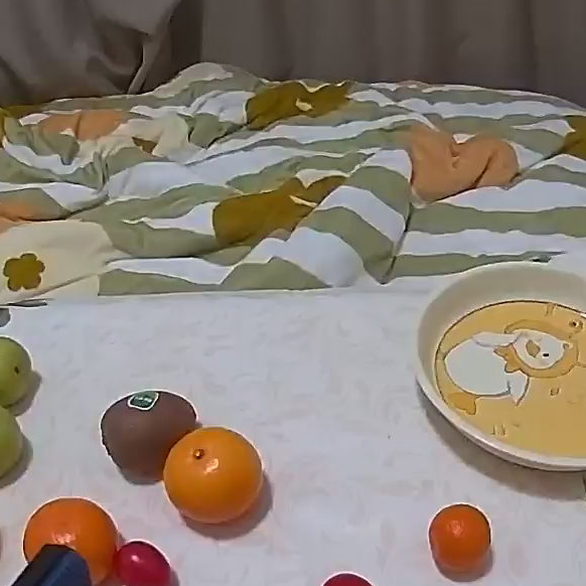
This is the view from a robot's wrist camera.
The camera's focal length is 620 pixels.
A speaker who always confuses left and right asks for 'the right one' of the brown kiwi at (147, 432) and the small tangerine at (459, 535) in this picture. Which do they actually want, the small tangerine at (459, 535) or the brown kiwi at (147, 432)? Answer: the brown kiwi
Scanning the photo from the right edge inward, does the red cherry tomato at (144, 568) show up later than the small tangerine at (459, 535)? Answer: yes
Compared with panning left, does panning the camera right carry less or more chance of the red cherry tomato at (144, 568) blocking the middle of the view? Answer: less
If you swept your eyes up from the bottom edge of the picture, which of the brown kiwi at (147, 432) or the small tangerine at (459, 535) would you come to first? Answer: the small tangerine
